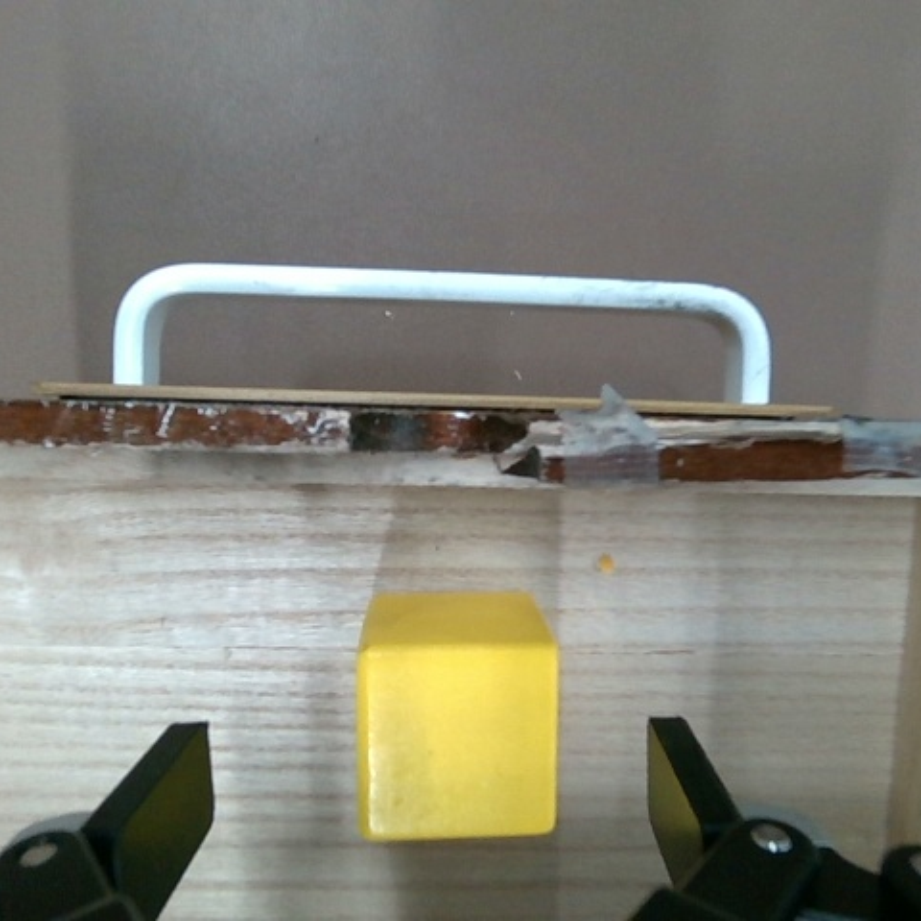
The off-center distance of the block at (455, 714) from the gripper centerline is 0.005 m right.
Lining the jaws up with the handle at (436, 294) requires a translation of 0.001 m right and 0.098 m up.
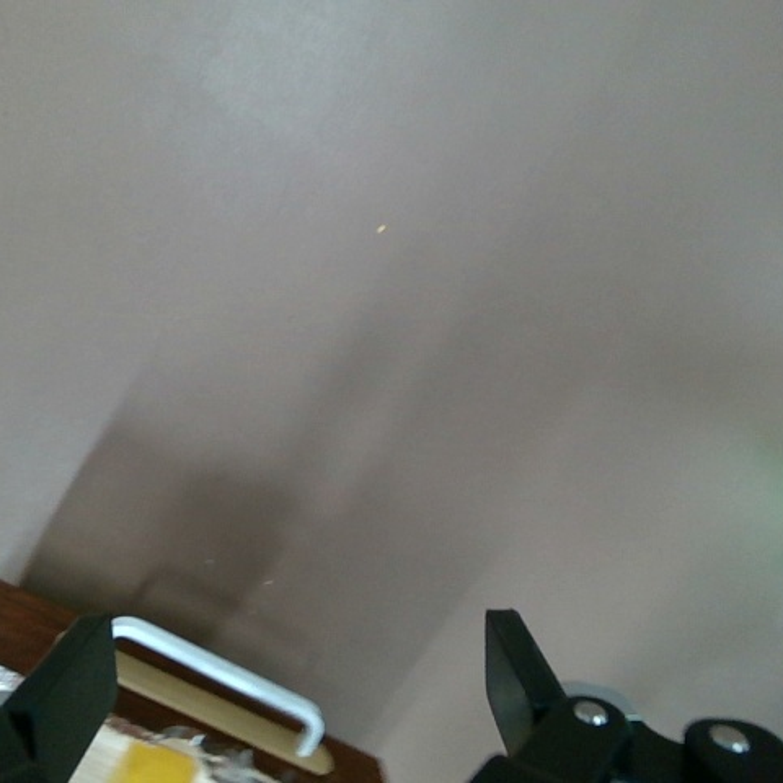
The off-center distance of the handle at (214, 672) from the gripper centerline is 0.071 m left.
